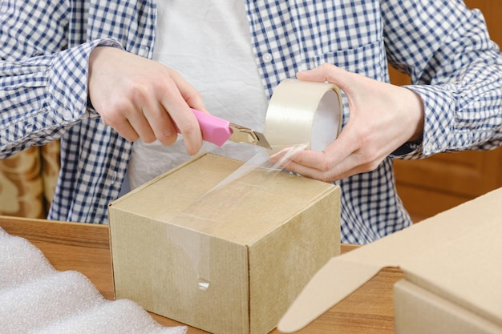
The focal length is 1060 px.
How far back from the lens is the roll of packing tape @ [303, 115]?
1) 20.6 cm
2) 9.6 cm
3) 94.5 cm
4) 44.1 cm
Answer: 3)
